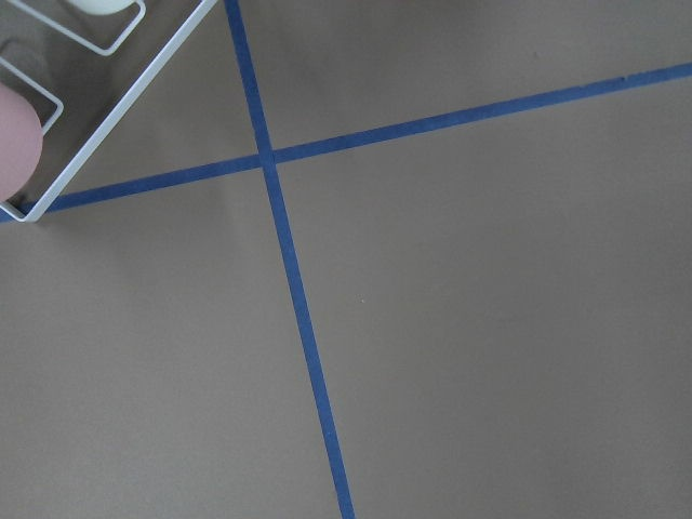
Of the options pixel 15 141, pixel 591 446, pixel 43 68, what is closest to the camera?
pixel 15 141

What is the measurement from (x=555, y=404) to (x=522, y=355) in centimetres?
4.6

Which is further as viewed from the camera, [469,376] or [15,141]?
[469,376]

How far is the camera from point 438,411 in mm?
373

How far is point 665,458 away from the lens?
0.384 m

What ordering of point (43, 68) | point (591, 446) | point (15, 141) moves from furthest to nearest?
point (591, 446), point (43, 68), point (15, 141)

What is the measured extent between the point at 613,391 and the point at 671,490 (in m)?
0.093

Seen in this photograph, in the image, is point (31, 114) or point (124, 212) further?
point (124, 212)

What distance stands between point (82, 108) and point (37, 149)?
0.073m

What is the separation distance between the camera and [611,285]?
1.223 ft

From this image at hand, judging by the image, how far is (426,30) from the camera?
35.6cm

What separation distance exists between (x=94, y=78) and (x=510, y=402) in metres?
0.378

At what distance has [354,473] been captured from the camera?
0.373 metres

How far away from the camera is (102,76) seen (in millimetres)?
347

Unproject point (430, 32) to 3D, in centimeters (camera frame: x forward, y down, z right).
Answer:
(35.6, -16.3, 6.0)

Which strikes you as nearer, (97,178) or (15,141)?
(15,141)

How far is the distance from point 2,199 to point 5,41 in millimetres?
137

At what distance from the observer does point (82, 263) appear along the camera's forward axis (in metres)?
0.354

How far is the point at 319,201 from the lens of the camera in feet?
1.180

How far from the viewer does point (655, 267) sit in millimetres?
374

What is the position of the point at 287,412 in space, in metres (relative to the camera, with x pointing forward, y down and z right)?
(0.368, 0.110, -0.043)

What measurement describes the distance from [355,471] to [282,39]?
31.6 centimetres

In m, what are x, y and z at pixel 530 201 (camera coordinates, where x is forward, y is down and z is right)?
(0.366, -0.044, 0.134)
